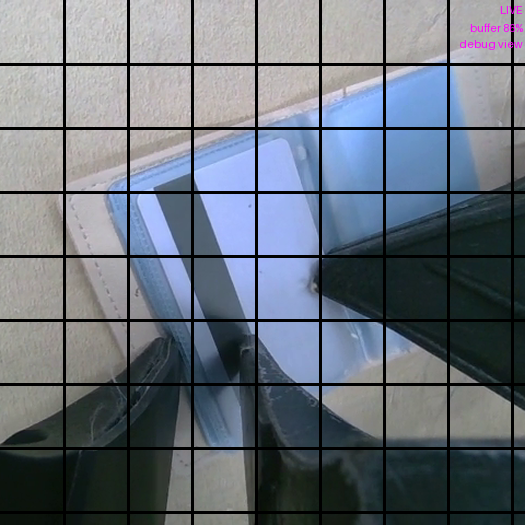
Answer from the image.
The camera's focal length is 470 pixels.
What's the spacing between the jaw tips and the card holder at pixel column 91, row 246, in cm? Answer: From the fingertips, the distance to the card holder at pixel column 91, row 246 comes to 4.7 cm.
